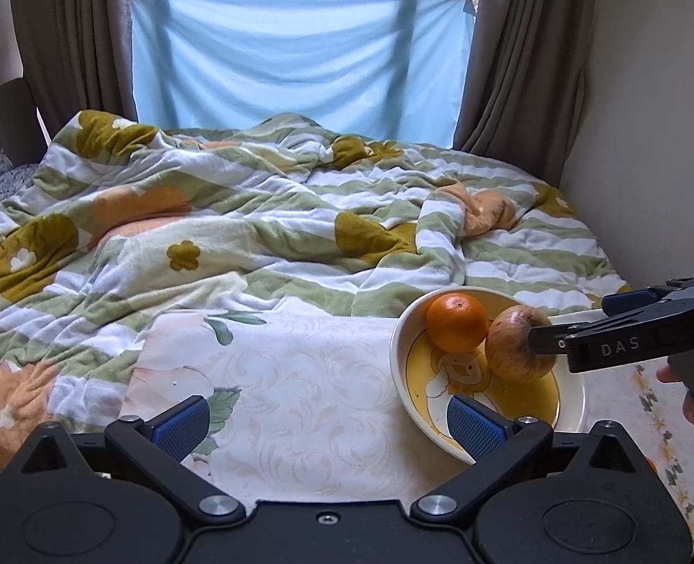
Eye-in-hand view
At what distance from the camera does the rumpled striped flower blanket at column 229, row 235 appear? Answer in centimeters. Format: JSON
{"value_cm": 68.2}
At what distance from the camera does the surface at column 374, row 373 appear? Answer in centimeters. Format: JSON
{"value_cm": 32.2}
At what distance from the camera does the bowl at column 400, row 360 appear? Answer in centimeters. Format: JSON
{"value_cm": 30.2}
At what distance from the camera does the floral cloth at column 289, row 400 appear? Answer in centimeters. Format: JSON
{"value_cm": 29.3}
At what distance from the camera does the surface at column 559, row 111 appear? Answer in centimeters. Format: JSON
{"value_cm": 113.7}
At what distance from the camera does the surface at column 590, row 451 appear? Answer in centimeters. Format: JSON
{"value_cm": 7.0}
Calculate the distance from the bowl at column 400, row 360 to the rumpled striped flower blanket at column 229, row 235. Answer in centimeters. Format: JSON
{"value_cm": 49.0}
